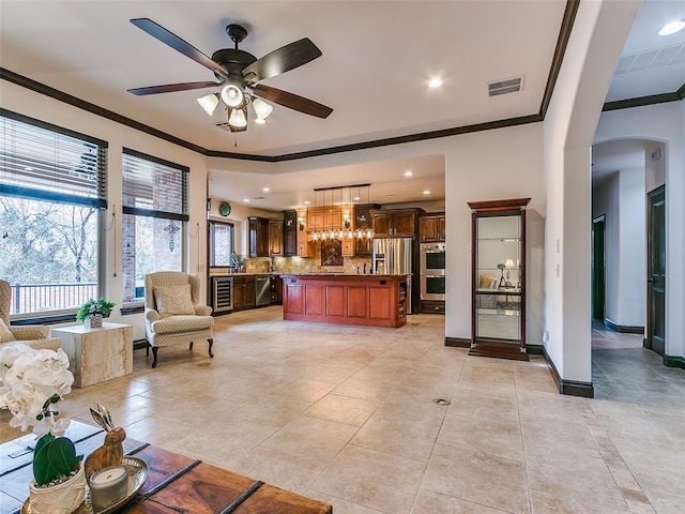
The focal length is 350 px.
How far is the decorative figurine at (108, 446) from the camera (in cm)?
124.4
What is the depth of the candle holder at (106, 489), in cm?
112.7
